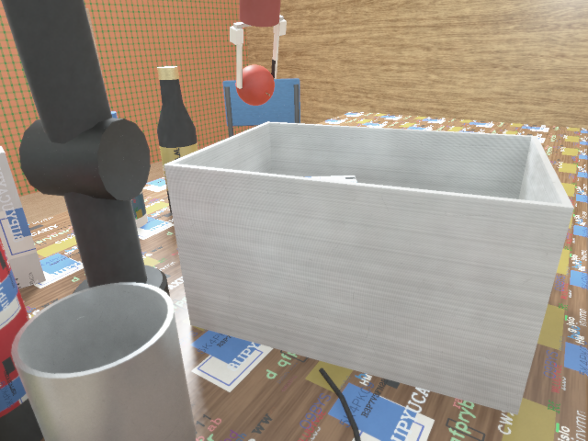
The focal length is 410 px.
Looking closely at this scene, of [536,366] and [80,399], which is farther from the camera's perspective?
[536,366]

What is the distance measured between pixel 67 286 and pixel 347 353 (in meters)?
0.352

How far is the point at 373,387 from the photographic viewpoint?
13.32 inches

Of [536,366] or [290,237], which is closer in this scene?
[290,237]

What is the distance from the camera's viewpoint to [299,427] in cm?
30.5

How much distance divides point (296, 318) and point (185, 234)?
12.6 centimetres

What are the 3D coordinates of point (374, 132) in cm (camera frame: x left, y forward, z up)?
(-9.1, 46.5, 10.0)

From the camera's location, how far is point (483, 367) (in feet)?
1.002

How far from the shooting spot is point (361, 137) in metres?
0.473

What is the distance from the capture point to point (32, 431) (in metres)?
0.294

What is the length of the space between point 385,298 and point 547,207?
0.417 ft

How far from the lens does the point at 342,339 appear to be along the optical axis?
0.348 meters

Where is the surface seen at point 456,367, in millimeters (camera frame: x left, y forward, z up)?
(-125, 315, -114)

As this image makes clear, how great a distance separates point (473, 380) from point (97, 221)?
0.342 m

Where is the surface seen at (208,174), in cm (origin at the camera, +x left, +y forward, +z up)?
(7.1, 33.6, 3.8)

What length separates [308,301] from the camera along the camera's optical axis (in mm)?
347

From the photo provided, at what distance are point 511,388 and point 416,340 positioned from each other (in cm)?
7.4

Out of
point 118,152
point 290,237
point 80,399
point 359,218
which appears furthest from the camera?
point 118,152

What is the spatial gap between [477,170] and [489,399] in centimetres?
23.2

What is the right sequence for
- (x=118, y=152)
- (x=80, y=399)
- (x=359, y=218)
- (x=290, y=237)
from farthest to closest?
(x=118, y=152) > (x=290, y=237) > (x=359, y=218) > (x=80, y=399)

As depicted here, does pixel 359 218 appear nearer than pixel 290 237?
Yes

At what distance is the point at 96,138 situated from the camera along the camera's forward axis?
33.1 centimetres

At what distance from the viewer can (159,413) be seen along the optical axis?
24.4 cm
